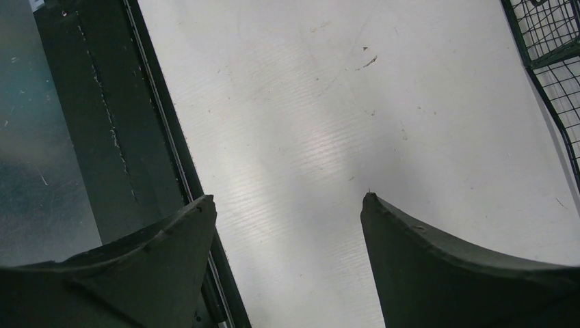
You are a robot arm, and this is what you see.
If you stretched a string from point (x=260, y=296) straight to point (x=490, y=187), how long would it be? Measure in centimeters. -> 27.4 cm
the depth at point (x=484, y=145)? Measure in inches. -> 11.7 in
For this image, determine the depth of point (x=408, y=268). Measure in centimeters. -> 9.1 cm
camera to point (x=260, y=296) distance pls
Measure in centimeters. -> 34.2 cm
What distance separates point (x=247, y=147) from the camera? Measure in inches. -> 13.6 in
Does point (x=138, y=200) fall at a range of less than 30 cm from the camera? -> no
